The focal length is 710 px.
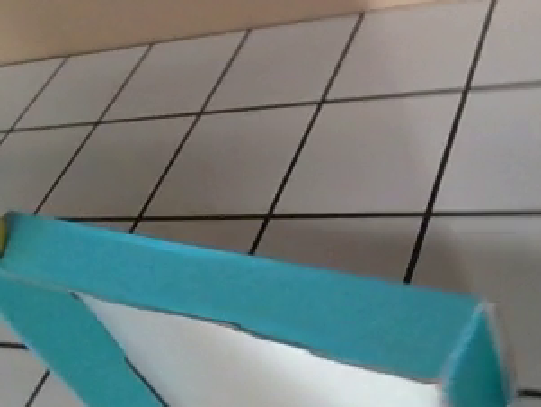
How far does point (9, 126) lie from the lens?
0.653 meters

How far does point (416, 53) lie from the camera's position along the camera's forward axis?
0.475 m

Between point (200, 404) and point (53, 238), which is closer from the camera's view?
point (53, 238)

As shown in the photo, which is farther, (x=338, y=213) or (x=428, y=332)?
(x=338, y=213)

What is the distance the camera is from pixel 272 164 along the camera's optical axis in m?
0.458

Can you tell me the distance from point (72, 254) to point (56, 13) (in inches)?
18.62

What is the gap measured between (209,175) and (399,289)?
1.042 ft

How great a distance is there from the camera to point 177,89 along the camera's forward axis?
1.893 ft

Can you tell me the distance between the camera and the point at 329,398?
9.53 inches

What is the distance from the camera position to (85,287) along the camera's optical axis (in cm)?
23.3

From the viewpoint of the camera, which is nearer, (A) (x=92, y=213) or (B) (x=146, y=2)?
(A) (x=92, y=213)

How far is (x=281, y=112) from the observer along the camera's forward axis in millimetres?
494

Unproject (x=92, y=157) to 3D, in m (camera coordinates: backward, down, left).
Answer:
(-0.559, -0.032, 0.129)

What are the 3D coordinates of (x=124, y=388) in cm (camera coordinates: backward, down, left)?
(-32.6, 8.3, 6.5)

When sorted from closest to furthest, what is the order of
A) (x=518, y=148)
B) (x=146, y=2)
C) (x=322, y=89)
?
(x=518, y=148)
(x=322, y=89)
(x=146, y=2)

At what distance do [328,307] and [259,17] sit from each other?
0.436 m

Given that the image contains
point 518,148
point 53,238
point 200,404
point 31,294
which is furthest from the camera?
point 518,148

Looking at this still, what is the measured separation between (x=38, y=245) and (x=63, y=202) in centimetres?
28.0

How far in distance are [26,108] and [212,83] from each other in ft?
0.649

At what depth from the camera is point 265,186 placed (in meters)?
0.446

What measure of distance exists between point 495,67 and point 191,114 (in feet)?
0.735

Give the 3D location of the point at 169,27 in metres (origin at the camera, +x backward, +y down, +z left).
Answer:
(-0.628, -0.142, 0.080)

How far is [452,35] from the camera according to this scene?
473 mm
